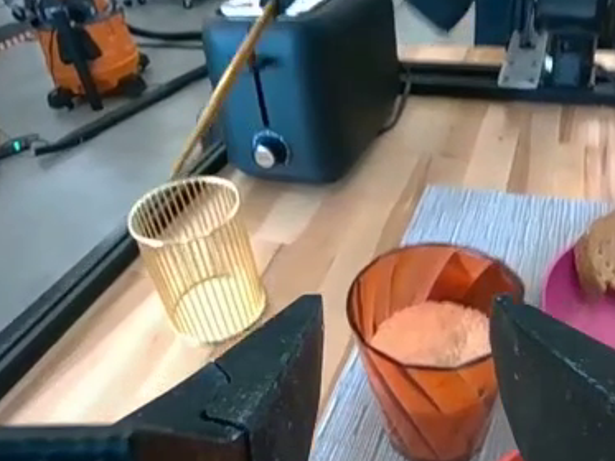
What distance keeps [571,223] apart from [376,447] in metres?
0.273

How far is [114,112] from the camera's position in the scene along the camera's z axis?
2.793 meters

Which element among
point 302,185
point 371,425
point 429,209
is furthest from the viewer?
point 302,185

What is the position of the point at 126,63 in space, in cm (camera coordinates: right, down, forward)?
(-95.6, -89.2, 292.9)

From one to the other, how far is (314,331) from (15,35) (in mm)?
4618

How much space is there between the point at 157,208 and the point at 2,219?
2076 mm

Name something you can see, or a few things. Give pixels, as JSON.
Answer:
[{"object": "thin gold spoon handle", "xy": [231, 71]}, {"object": "glass", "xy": [434, 353]}, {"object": "gold wire cup", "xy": [198, 252]}]

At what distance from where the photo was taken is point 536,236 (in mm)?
453

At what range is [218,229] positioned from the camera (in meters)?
0.372

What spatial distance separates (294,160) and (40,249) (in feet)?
5.712

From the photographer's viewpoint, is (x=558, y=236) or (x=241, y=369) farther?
(x=558, y=236)

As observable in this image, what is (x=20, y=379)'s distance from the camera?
1.381ft

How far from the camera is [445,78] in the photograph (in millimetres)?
694

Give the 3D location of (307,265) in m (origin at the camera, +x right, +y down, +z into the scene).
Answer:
(0.001, 0.031, 0.471)

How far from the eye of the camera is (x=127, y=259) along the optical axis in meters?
0.507

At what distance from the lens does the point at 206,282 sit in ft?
1.295

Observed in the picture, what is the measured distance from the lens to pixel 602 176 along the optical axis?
50.5 cm

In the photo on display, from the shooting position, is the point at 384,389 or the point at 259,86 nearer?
the point at 384,389
